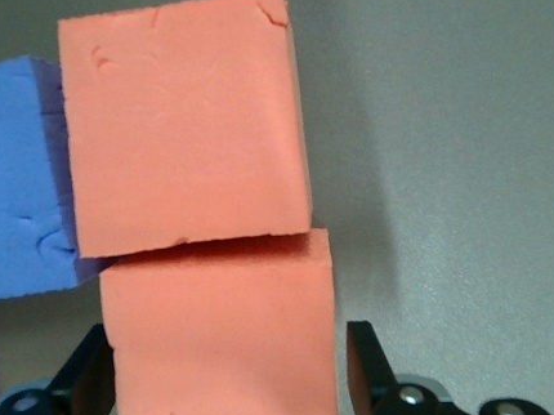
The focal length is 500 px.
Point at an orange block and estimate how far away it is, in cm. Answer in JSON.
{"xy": [220, 326], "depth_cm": 12.3}
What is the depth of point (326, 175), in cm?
17.8
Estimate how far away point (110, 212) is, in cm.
12.5
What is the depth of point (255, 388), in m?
0.123
